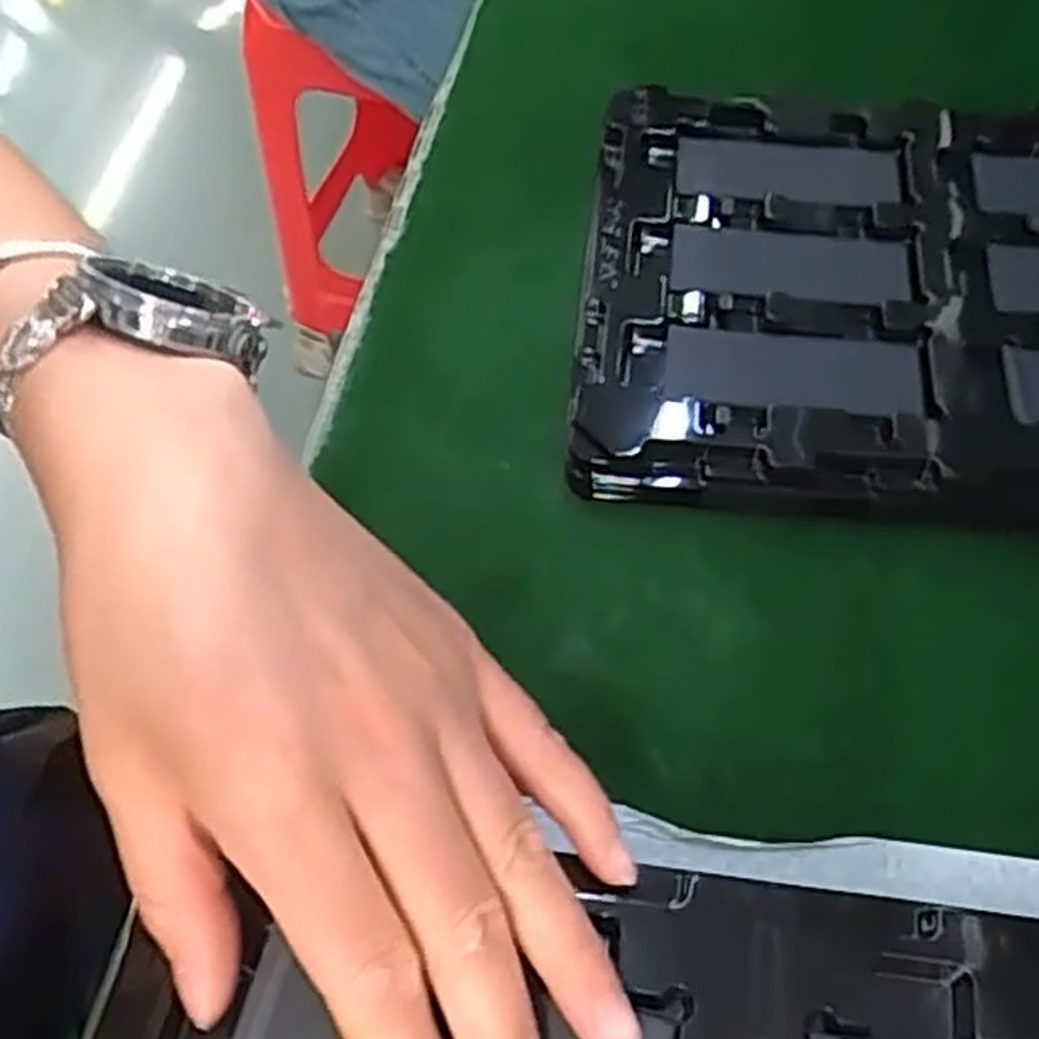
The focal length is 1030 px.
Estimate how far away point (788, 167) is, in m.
0.444
